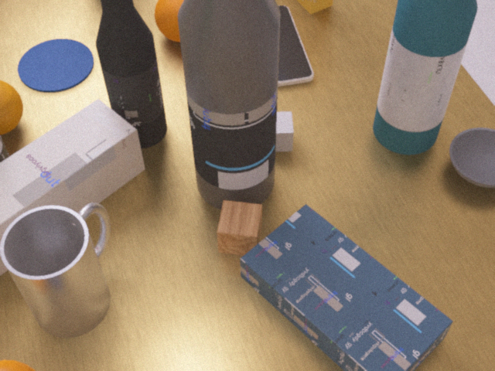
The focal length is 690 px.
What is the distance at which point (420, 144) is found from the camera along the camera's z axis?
788 millimetres

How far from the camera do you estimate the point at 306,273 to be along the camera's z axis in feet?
2.18

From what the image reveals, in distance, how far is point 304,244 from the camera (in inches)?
26.95

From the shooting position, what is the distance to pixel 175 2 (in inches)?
34.32

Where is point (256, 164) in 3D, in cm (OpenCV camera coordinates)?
(0.9, -2.1, 69.9)

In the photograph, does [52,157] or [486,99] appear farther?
[486,99]

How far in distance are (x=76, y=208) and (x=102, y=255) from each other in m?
0.06

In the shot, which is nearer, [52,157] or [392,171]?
[52,157]

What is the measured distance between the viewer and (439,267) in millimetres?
710

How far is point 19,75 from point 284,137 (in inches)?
13.93

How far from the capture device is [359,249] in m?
0.68

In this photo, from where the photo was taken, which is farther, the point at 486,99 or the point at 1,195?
the point at 486,99

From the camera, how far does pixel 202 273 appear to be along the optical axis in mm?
708

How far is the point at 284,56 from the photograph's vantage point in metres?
0.89

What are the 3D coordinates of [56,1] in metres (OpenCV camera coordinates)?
(-0.268, -0.257, 0.974)

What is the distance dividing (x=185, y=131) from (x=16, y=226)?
26.7cm

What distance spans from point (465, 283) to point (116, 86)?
0.41 meters
